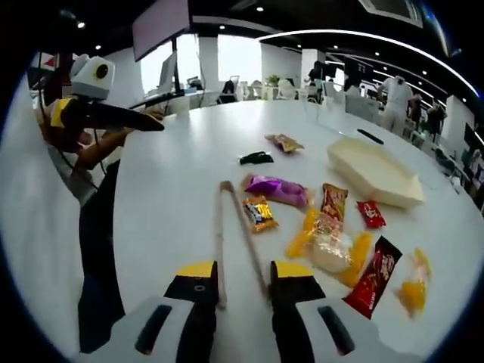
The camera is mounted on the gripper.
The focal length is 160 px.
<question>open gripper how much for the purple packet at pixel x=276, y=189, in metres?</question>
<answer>0.026 m</answer>
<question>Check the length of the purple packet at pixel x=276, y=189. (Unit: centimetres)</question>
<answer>8.5 cm</answer>
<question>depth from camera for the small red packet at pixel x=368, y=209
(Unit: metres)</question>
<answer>0.149 m</answer>
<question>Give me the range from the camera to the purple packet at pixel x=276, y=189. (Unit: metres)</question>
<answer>0.173 m</answer>
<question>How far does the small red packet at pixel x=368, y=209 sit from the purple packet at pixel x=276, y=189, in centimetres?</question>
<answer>11.9 cm</answer>
